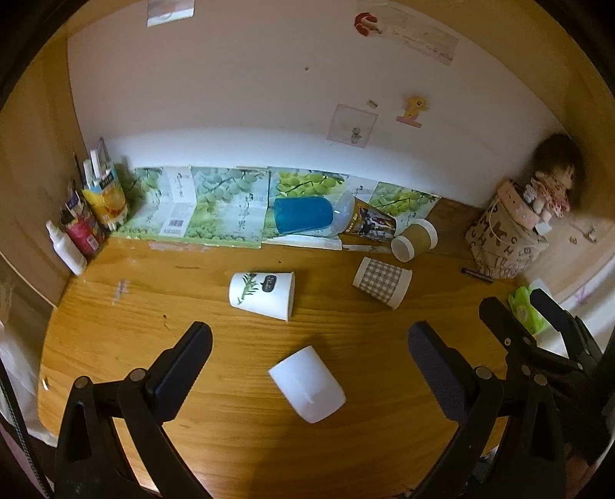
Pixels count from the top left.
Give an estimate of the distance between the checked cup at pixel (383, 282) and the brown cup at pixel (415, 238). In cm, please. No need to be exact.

14 centimetres.

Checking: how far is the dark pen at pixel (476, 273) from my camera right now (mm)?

463 millimetres.

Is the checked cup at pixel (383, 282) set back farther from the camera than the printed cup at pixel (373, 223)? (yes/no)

No.

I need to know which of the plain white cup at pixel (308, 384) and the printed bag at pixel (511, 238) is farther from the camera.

The printed bag.

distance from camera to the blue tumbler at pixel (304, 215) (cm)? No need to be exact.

43 centimetres.

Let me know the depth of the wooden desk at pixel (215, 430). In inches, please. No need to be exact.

9 inches.

